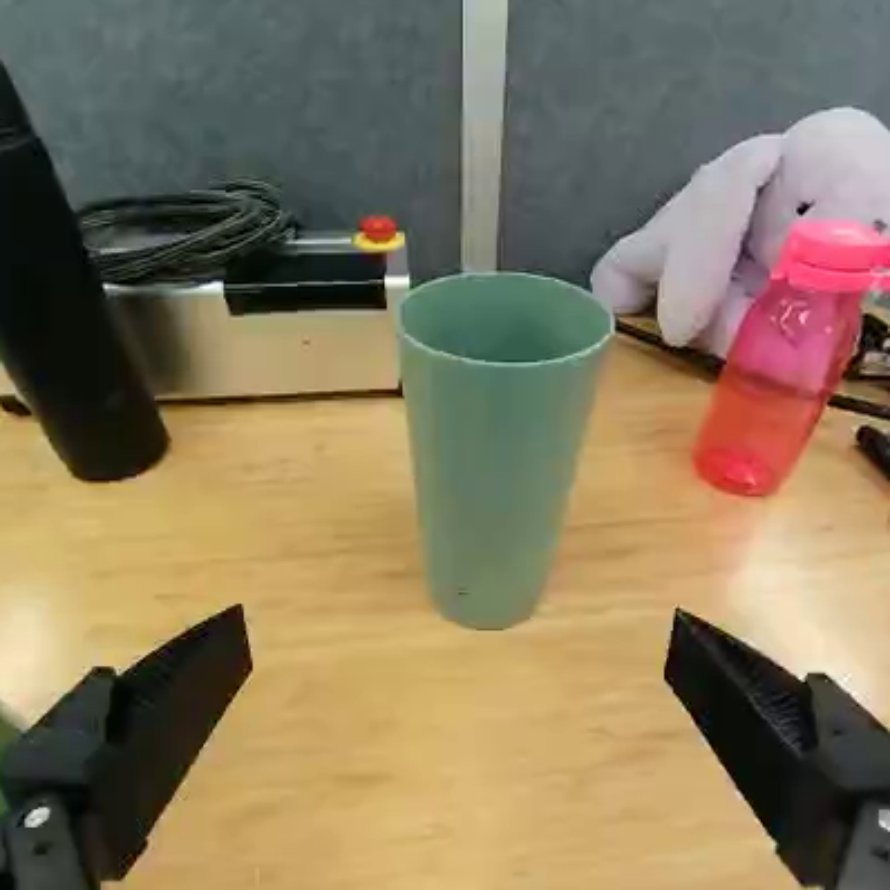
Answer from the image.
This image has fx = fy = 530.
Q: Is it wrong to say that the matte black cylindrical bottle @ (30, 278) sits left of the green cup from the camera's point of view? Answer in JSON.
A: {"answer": "no"}
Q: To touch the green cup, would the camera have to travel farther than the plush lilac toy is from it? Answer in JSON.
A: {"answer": "no"}
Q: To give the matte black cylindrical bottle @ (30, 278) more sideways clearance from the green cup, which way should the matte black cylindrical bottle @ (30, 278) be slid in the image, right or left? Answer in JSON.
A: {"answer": "left"}
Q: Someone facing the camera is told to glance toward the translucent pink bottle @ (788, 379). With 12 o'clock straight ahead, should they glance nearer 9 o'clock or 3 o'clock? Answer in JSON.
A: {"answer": "9 o'clock"}
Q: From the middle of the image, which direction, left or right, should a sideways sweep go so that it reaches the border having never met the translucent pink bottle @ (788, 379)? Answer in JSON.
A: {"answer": "left"}
